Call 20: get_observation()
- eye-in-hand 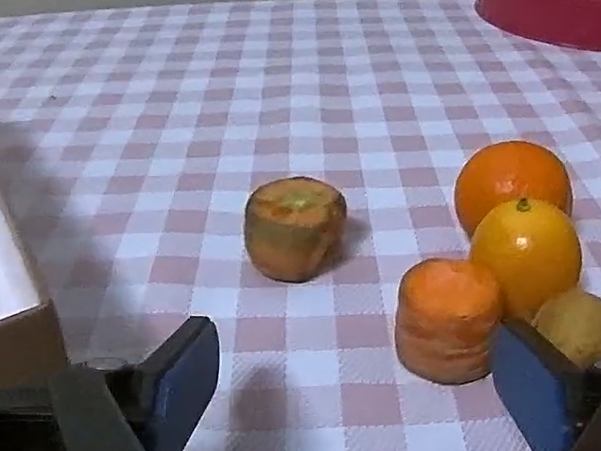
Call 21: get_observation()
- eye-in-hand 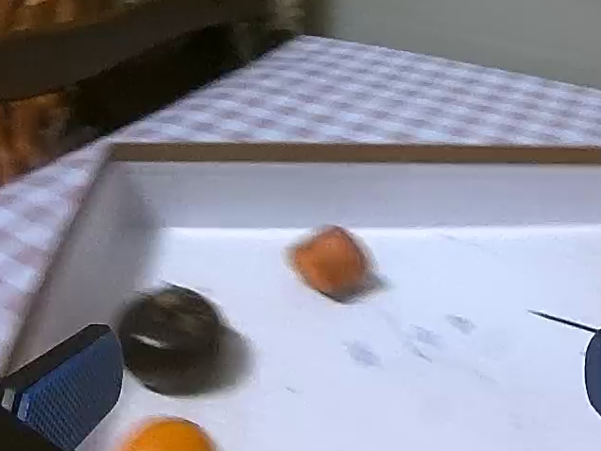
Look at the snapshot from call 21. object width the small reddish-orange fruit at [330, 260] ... 1.1 inches.
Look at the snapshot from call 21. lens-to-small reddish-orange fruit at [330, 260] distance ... 11.2 inches.
